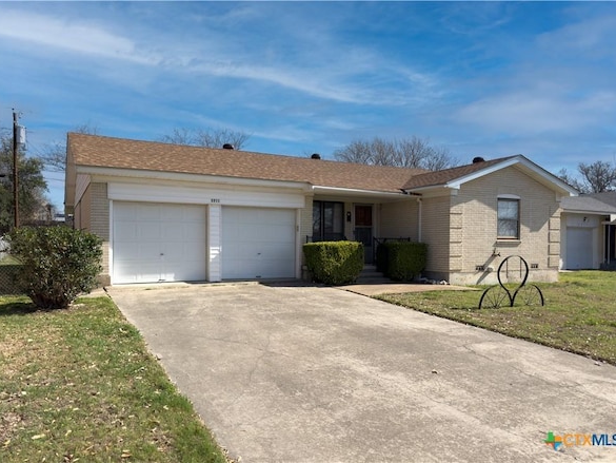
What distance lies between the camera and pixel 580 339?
7.04 metres

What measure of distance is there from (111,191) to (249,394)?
28.3 ft

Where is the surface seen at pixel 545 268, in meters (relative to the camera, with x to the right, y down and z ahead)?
(8.20, 1.27, 15.77)

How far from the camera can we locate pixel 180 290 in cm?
1134

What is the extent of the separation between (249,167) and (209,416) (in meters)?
11.5

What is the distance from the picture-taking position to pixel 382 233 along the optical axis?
54.3 ft

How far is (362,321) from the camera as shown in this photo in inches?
323

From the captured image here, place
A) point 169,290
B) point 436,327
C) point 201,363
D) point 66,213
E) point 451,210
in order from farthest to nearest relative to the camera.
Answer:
point 66,213, point 451,210, point 169,290, point 436,327, point 201,363

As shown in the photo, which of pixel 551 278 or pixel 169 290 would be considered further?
pixel 551 278

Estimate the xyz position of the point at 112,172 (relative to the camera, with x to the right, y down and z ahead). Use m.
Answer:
(-4.91, -1.48, 11.22)

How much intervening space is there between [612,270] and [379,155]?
827 inches

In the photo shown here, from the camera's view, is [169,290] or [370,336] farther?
[169,290]

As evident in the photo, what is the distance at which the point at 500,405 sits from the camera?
445 cm

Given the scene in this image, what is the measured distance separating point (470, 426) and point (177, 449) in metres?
2.45

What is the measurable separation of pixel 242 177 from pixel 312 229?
125 inches

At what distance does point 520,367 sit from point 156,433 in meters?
4.40

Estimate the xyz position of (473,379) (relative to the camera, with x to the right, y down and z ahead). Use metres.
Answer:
(1.88, 1.68, 5.20)

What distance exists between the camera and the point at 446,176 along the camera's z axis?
14942mm

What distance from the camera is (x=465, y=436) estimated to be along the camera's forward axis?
12.3 ft

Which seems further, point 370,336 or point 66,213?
point 66,213

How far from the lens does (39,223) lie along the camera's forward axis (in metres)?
35.8

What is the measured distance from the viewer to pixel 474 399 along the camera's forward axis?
459cm

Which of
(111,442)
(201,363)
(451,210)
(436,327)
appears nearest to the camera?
(111,442)
